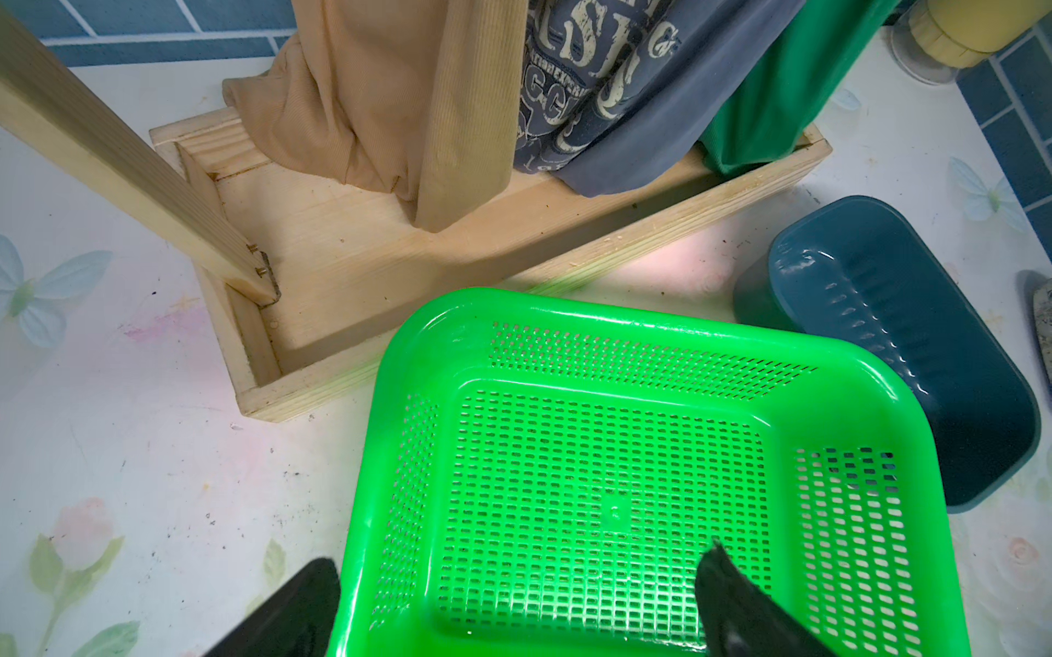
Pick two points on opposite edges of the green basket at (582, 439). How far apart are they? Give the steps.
True size ≈ 36.3 cm
Edges: (360, 473), (938, 473)
Apparent size = 938 - 360 = 578 px
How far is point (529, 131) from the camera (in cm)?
28.5
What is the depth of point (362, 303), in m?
0.326
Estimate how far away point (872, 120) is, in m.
0.452
